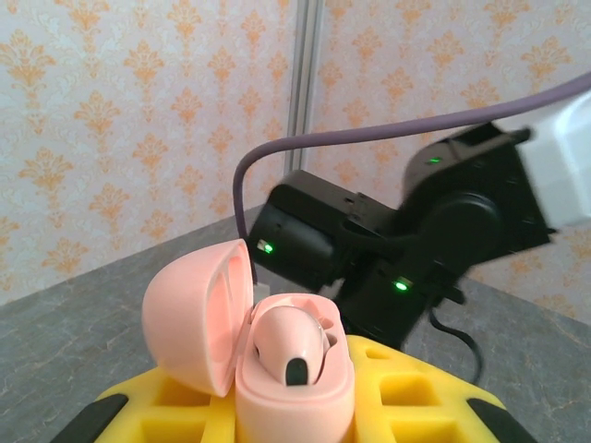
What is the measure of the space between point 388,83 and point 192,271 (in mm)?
680

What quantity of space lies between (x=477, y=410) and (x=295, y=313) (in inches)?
1.30

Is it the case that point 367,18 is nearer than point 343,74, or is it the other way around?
point 367,18

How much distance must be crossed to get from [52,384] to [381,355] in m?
0.404

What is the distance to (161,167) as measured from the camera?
57.3 centimetres

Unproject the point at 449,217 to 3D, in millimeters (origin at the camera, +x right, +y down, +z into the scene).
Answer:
(76, -2, 174)

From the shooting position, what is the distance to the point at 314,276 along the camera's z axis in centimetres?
22.6

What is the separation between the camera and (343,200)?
23.0 centimetres

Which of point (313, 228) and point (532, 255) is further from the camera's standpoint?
point (532, 255)

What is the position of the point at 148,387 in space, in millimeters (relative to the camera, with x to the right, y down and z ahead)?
(-26, 30, 66)

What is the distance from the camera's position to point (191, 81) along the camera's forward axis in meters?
0.564

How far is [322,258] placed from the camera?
0.725ft

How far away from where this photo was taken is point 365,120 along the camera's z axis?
0.709 m

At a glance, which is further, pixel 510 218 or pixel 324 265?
pixel 324 265

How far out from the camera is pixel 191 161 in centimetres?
61.6

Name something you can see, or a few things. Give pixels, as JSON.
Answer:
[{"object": "like cable", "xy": [369, 135]}]

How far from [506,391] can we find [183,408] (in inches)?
17.98

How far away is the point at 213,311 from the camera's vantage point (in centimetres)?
6.3
